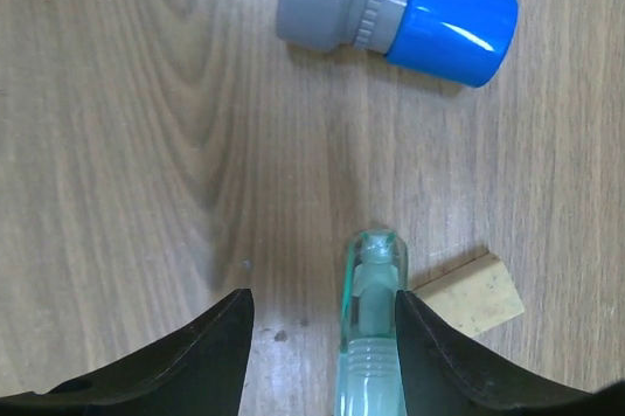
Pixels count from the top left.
(1) L/R offset to the glossy blue cylinder from the tips?
[a] right 3.8 centimetres [b] left 3.8 centimetres
Solution: a
(2) Is the glossy blue cylinder still farther away than 7 centimetres along the line the tool tip is pointing?
[a] No [b] Yes
Solution: a
